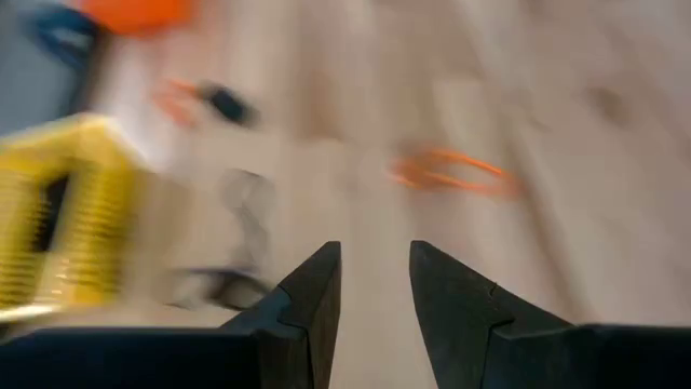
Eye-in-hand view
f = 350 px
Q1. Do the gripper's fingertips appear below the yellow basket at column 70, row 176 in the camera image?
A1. yes

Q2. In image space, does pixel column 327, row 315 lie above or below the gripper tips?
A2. below

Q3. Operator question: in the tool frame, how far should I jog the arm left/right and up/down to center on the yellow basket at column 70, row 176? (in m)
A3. 0.246 metres to the left / 0.029 metres down

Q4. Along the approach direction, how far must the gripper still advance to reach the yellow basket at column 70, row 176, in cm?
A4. 18.5 centimetres

